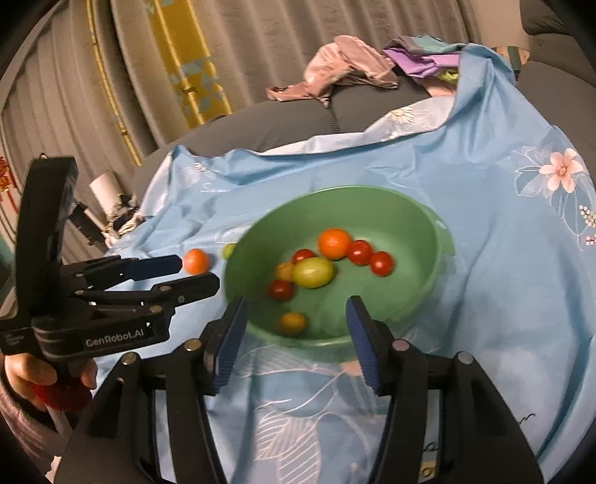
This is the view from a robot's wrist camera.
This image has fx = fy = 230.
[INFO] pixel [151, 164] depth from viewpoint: 67.7cm
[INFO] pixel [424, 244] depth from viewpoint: 20.3cm
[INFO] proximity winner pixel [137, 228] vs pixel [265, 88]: pixel [137, 228]
